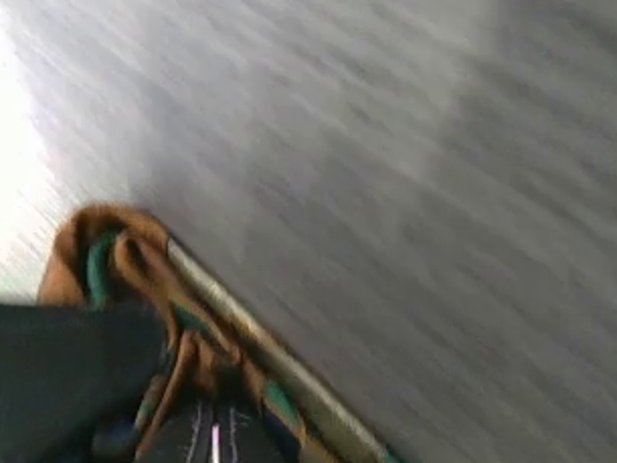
[INFO] the spot at 361,377 distance from viewpoint: 118 millimetres.
[INFO] depth gap the spot at 197,377 vs the spot at 379,195: 43 millimetres.
[INFO] measured depth of the spot at 257,231: 119 millimetres.
[INFO] the spot at 367,223 or the spot at 597,57 farther away: The spot at 367,223.
[INFO] viewer distance to the spot at 518,106: 73 millimetres.
[INFO] 3D distance between the spot at 379,195 and the spot at 257,231: 31 millimetres.
